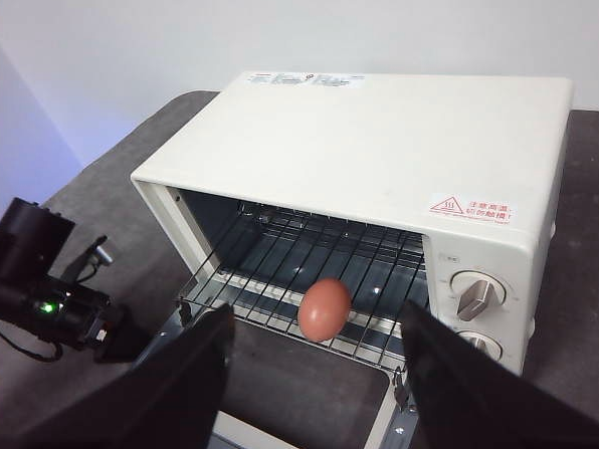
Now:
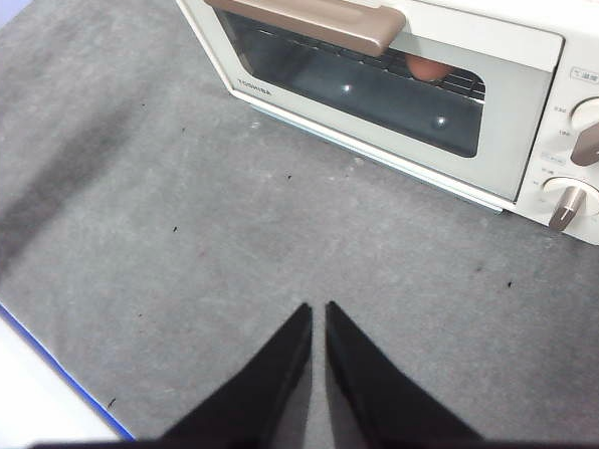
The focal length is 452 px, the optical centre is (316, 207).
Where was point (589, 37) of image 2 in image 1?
[441, 235]
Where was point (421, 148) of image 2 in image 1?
[360, 317]
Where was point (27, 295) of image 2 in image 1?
out of view
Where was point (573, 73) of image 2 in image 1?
[441, 257]
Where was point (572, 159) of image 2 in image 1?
[458, 316]
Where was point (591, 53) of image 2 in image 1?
[446, 244]
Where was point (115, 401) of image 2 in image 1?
out of view
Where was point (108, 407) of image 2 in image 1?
out of view
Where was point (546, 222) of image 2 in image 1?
hidden
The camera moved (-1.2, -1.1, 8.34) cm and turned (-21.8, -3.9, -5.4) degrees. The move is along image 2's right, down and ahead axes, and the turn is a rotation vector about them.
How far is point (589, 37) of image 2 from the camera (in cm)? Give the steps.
Match in image 1: (441, 235)
Lens distortion: small
Without the rotation = (441, 235) rotated by (21.8, 3.9, 5.4) degrees = (487, 71)
Disparity in x = 487 - 589 = -102 px
Pixels from centre = 487 - 316 = 171 px
Depth = (focal length * move right - pixels from centre * move ahead) / disparity = (452 * (-1.2) - 171 * 8.34) / (-102) = (-542.4 - 1426.14) / (-102) = -1968.54 / (-102) = 19.3 cm
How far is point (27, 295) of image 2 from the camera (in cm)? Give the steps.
Match in image 1: out of view, so can't triangulate
Depth ≈ 44.7 cm
